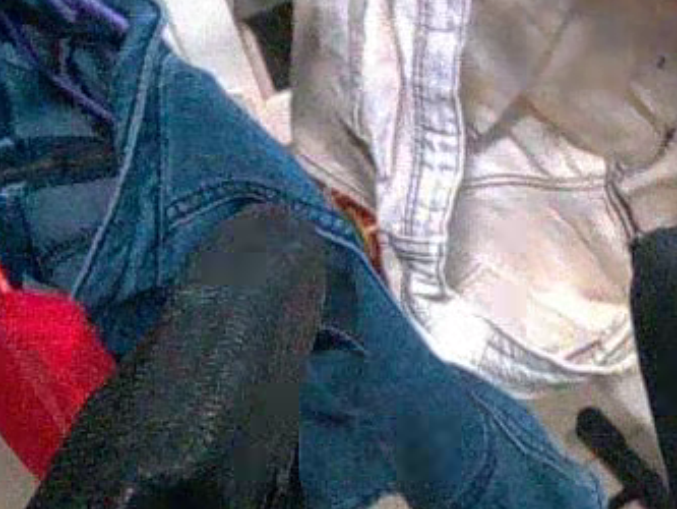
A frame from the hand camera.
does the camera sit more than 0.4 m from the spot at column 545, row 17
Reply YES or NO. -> YES
